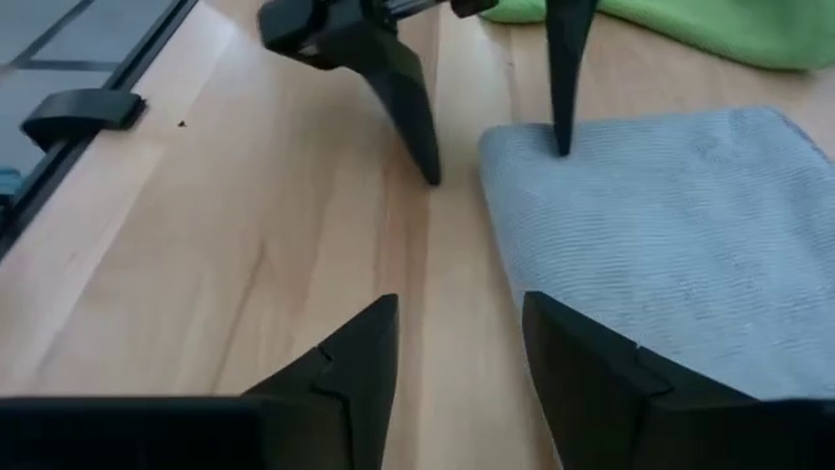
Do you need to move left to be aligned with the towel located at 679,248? no
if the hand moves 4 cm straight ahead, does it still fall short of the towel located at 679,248 yes
